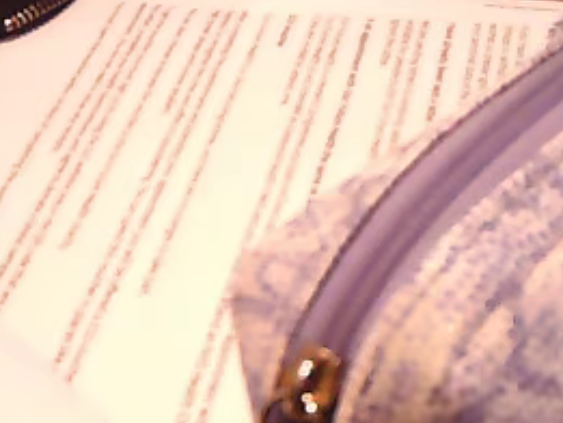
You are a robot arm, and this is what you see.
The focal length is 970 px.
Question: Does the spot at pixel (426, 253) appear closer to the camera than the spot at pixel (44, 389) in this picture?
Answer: Yep.

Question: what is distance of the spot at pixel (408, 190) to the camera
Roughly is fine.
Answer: 13 centimetres.

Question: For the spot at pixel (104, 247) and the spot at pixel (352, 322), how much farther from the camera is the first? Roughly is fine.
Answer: 12 centimetres.

